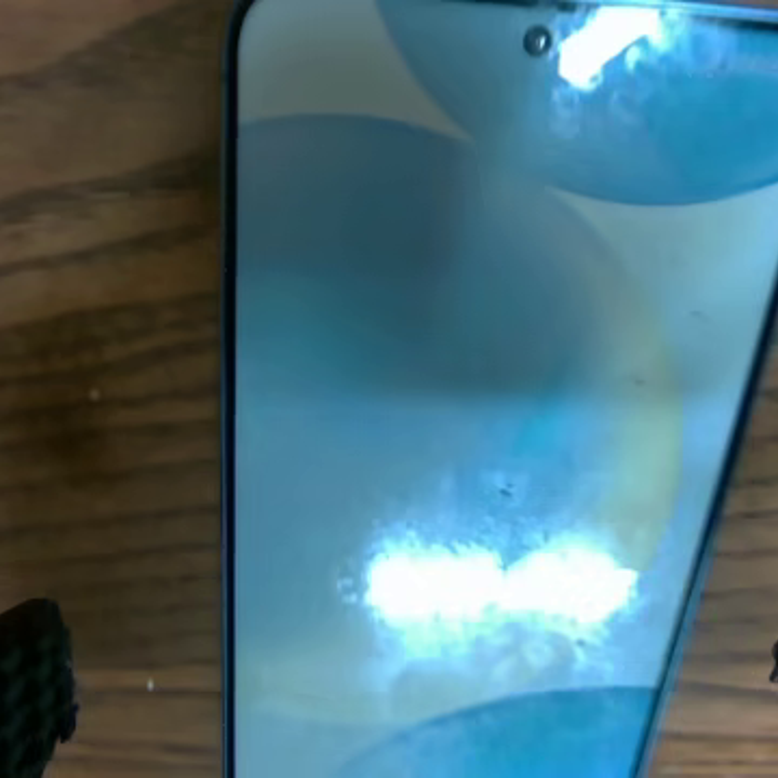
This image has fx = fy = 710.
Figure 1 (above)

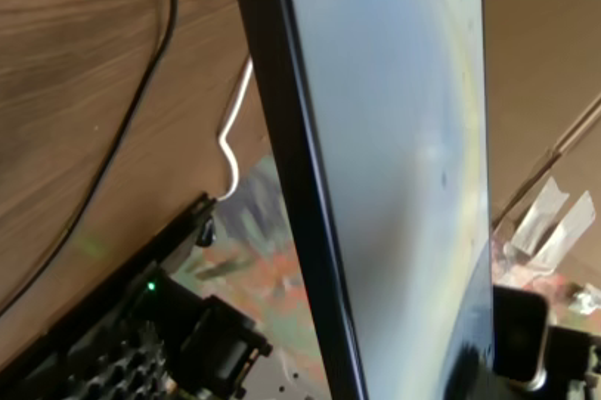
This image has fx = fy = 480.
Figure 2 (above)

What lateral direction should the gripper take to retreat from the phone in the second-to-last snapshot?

Left

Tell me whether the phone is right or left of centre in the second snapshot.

Right

